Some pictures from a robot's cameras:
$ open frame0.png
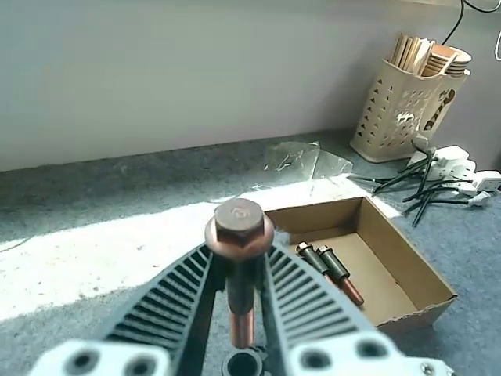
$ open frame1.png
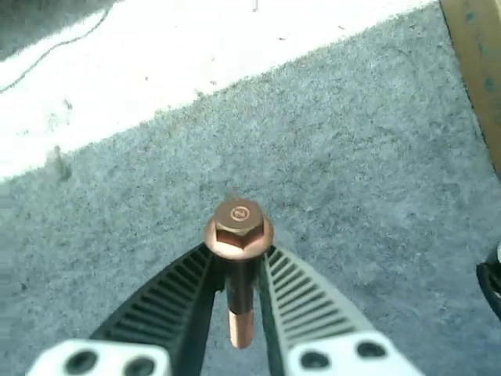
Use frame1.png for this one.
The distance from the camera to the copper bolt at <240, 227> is 0.104 metres.
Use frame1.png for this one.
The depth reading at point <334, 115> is 0.257 metres.
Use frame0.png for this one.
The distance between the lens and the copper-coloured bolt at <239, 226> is 0.104 metres.
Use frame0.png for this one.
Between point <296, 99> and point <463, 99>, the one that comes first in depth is point <296, 99>.
